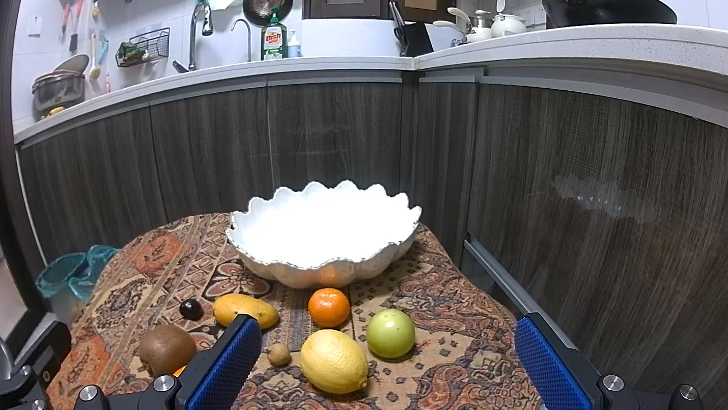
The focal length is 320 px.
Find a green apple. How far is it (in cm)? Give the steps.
Location: (389, 332)
Opposite edges: (365, 333), (414, 333)
Apparent size = 414 - 365 = 49 px
Actual size ~ 4.6 cm
Distance = focal length * actual size / apparent size = 320 * 4.6 / 49 = 30.0 cm
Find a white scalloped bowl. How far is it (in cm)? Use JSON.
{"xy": [319, 235], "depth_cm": 51.7}
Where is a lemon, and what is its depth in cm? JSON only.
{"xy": [333, 360], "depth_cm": 23.2}
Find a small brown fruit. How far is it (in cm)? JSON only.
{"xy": [166, 349], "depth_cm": 22.0}
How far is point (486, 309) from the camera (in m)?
0.35
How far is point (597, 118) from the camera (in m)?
0.28
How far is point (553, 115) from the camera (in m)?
0.36
